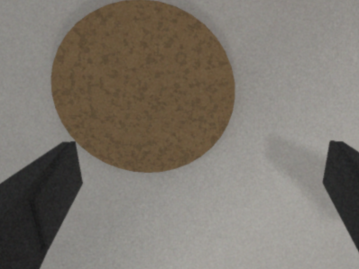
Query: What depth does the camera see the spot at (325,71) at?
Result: The camera is 189 millimeters from the spot at (325,71).
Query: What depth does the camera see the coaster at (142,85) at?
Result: The camera is 192 millimeters from the coaster at (142,85).
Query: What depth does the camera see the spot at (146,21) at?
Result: The camera is 177 millimeters from the spot at (146,21).
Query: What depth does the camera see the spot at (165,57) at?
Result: The camera is 185 millimeters from the spot at (165,57).
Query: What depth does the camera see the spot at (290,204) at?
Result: The camera is 230 millimeters from the spot at (290,204).
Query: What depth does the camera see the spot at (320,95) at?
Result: The camera is 195 millimeters from the spot at (320,95).
